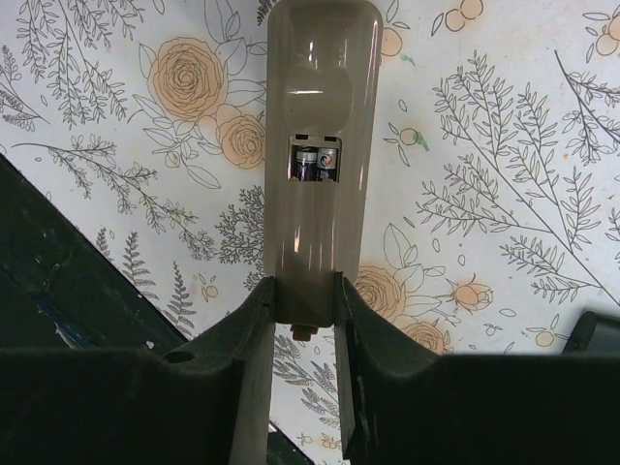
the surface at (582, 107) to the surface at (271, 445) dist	265 millimeters.
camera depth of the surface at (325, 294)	151 millimeters.
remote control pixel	(320, 116)
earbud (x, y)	No earbud in this image.
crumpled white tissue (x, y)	Not found.
